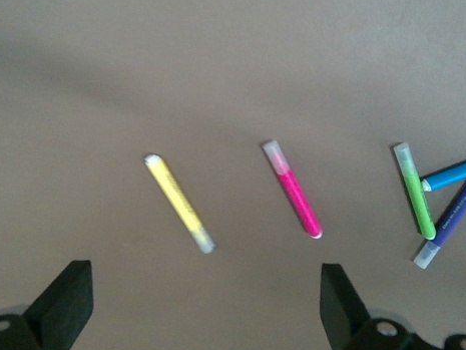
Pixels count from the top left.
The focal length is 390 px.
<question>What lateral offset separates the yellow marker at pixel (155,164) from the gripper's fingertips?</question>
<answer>6.8 cm left</answer>
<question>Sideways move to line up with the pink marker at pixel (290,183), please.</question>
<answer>7.3 cm right</answer>
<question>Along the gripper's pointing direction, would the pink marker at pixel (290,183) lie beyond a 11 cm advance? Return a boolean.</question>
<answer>true</answer>
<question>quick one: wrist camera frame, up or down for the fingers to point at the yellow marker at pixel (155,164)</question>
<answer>up</answer>
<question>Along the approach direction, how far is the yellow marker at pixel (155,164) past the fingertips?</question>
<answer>23.9 cm</answer>
